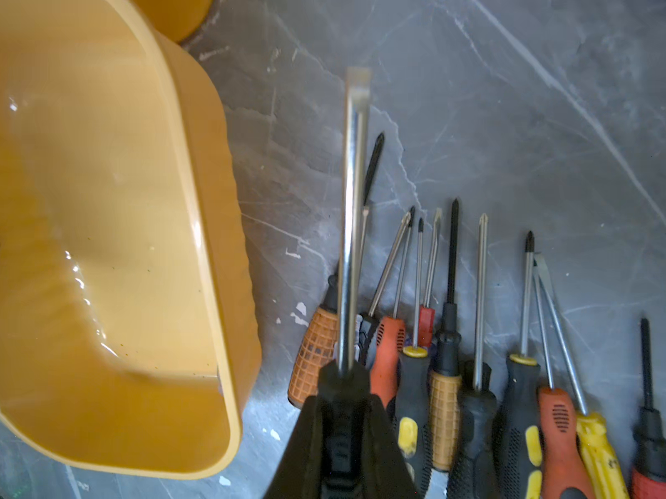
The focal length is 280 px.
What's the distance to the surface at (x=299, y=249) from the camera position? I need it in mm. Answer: 217
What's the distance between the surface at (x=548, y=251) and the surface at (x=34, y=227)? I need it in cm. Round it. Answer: 35
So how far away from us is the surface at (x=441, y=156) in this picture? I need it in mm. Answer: 195
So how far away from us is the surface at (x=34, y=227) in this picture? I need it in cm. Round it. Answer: 19
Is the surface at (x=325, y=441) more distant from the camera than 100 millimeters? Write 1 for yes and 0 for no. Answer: 0
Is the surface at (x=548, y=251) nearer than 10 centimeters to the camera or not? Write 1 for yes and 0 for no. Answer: 0
